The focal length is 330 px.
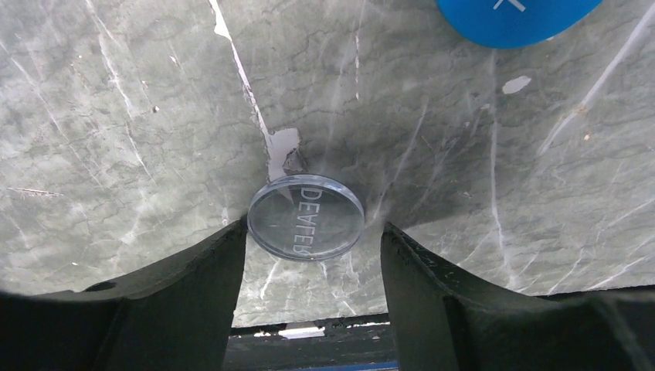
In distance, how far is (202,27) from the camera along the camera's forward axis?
0.313 feet

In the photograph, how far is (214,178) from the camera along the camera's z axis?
0.133 meters

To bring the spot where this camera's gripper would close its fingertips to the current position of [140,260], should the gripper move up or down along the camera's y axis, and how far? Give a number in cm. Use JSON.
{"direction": "down", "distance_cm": 1.9}

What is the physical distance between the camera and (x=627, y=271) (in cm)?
17.0

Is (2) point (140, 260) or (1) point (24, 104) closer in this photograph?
(1) point (24, 104)

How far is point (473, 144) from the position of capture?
0.121m

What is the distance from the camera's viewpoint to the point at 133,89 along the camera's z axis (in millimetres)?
108

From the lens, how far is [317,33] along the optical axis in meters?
0.096

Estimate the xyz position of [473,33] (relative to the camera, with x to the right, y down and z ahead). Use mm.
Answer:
(40, -42, 91)

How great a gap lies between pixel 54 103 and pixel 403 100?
117 mm

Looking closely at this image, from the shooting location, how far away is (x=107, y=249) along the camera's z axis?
163 mm

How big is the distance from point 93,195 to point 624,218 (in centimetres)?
23.0

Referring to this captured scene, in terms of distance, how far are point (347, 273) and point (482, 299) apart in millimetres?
112

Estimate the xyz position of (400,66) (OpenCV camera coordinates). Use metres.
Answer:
(0.023, -0.037, 0.103)

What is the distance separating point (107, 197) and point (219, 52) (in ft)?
0.279

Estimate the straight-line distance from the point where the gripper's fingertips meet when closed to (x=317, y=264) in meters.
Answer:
0.029

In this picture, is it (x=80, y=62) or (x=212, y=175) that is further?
(x=212, y=175)

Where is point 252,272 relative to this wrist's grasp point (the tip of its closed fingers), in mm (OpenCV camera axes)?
(-33, 27, 25)

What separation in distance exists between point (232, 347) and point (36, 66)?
19.8 centimetres

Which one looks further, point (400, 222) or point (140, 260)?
point (140, 260)

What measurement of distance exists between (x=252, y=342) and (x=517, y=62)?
219 mm

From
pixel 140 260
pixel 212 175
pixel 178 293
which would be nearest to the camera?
pixel 178 293

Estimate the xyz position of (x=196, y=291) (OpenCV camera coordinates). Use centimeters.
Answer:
(-3.6, 2.8, 9.1)

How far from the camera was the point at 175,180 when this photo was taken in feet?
0.437

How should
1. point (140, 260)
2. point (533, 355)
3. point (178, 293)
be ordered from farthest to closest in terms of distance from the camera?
point (140, 260) > point (178, 293) > point (533, 355)

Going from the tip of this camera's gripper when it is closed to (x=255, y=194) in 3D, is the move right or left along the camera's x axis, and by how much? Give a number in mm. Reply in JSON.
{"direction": "left", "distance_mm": 23}

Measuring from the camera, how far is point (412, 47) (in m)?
0.099
